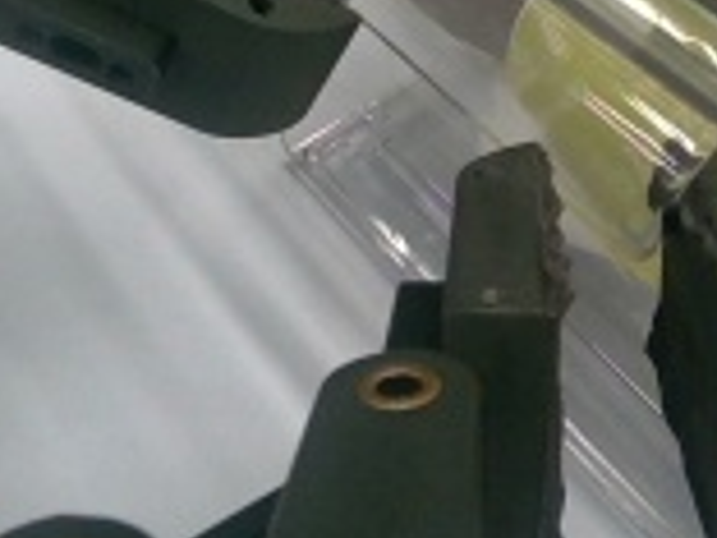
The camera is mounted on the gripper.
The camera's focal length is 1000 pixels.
Input: The surface at <356, 273> — depth? Use centimeters.
Output: 21.1
Input: What's the depth to the surface at <255, 452>? Use centimeters.
Output: 19.3
Input: How far from the surface at <291, 439> is the surface at <204, 195>? Use centimeters.
Output: 6.3
Input: Work out how far the surface at <291, 439> is from the camera's viewpoint. Use centimeters.
Output: 19.3
